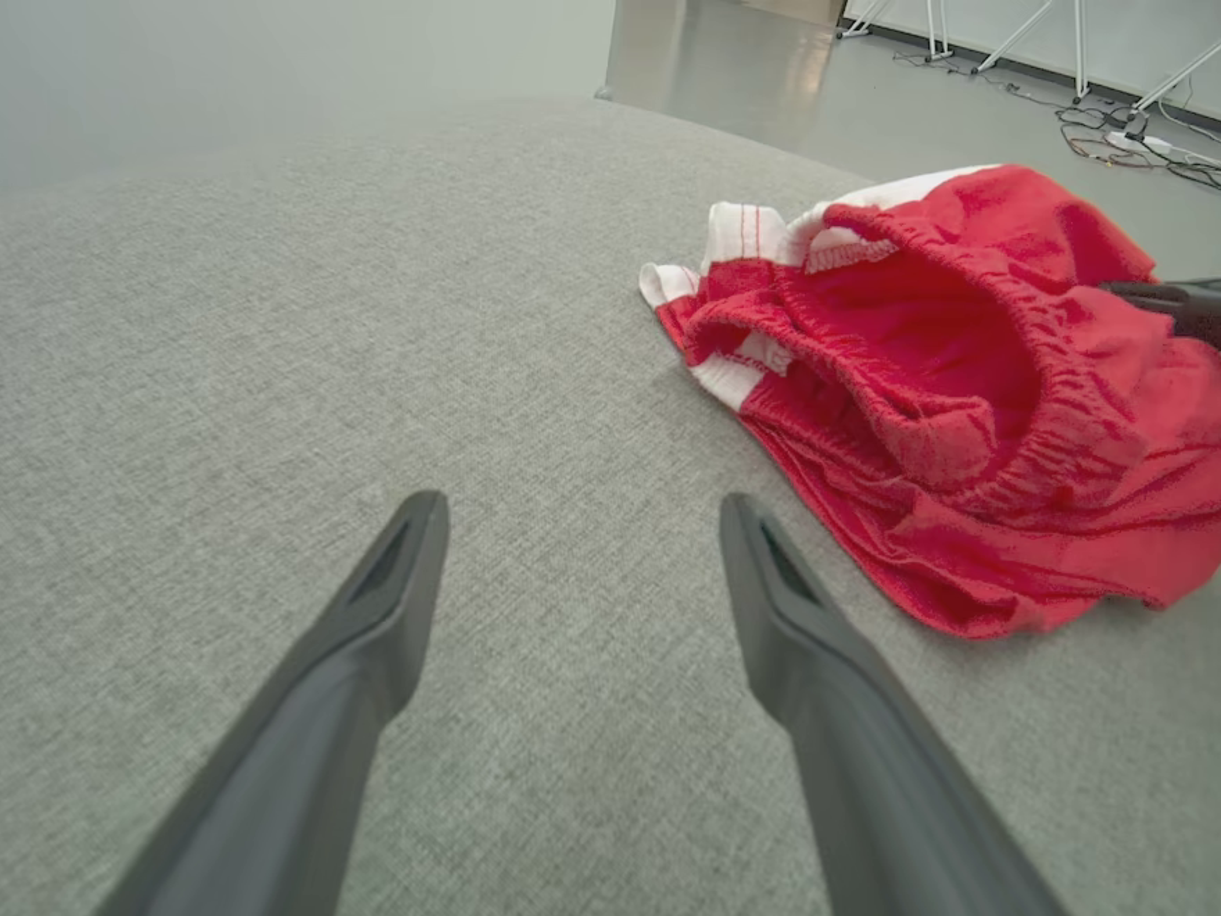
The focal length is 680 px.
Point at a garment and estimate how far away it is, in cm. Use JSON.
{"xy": [966, 403], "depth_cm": 16.1}
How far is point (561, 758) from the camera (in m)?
0.118
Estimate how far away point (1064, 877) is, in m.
0.125
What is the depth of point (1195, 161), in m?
2.188
